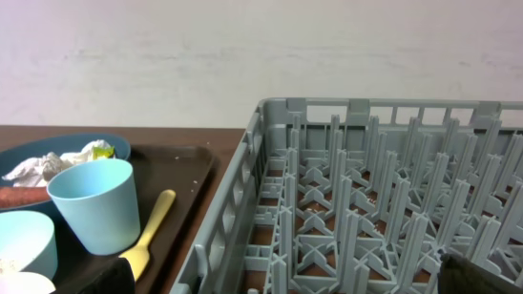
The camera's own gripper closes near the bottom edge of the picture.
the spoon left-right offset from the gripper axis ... 14.9 centimetres left
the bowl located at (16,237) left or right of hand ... left
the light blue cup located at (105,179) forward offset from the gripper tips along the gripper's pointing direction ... 23.2 centimetres
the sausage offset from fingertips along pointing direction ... 25.0 centimetres
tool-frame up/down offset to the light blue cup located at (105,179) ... 8.0 centimetres down
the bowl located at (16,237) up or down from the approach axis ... down
